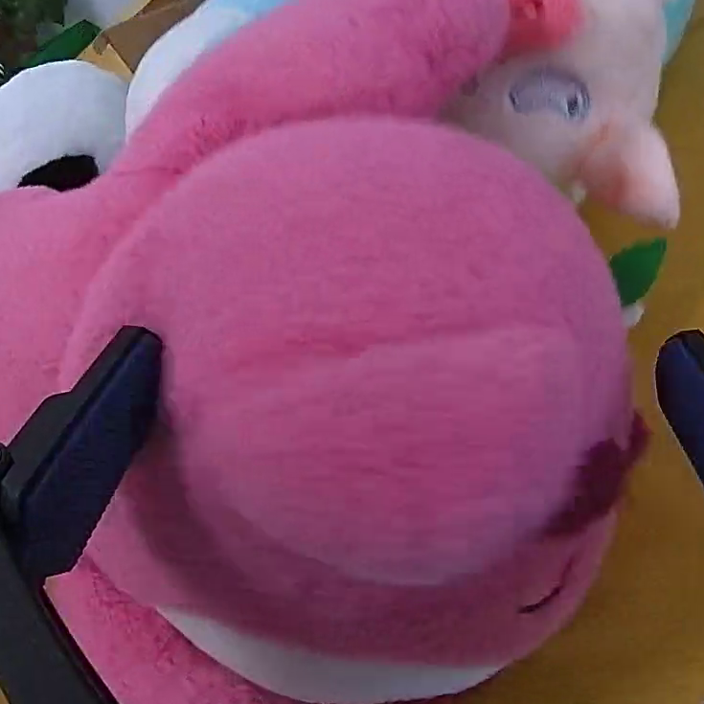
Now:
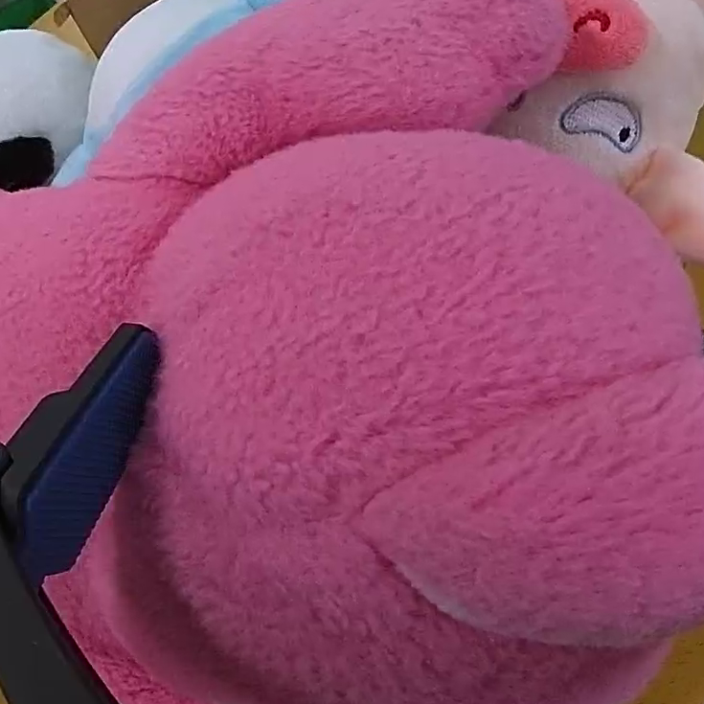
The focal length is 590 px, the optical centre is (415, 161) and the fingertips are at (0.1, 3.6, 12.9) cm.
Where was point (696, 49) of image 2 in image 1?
[641, 22]
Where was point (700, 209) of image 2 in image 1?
[645, 171]
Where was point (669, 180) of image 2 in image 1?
[620, 146]
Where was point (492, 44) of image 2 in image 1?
[423, 38]
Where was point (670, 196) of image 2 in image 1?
[620, 161]
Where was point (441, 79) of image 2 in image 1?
[373, 73]
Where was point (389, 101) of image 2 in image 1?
[333, 95]
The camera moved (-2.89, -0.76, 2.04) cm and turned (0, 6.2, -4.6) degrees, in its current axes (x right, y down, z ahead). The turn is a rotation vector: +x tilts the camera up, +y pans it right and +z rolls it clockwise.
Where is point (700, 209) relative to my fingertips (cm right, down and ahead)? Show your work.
Match in image 1: (645, 171)
Lens distortion: too large to triangulate
Depth ≈ 14.8 cm
Right of the camera ≈ 7.8 cm
Down from the camera ≈ 1.3 cm
Offset = (right, down, depth) - fingertips = (7.8, 1.3, 14.8) - (0.1, 3.6, 12.9) = (7.7, -2.3, 1.9) cm
Would closing now pinch that exact spot? no
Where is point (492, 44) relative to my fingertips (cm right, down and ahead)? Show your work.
Match in image 1: (423, 38)
Lens distortion: small
With the camera's turn undone = (423, 38) rotated by (0, -6.2, 4.6) degrees = (369, 36)
Shift in x = 369 - 492 = -123 px
Pixels from centre = 369 - 415 = -46 px
Depth = (focal length · move right - pixels from centre · move ahead) / shift = (590 · (-2.89) - (-46) · 2.04) / (-123) = (-1705.1 - (-93.84)) / (-123) = -1611.26 / (-123) = 13.1 cm
Right of the camera = (x - centre x) · depth / focal length = (492 - 415) · 13.1 / 590 = 1.7 cm
Down from the camera = (y - centre y) · depth / focal length = (44 - 161) · 13.1 / 590 = -2.6 cm
Offset = (right, down, depth) - fingertips = (1.7, -2.6, 13.1) - (0.1, 3.6, 12.9) = (1.6, -6.2, 0.2) cm
Would closing now pinch that exact spot? no
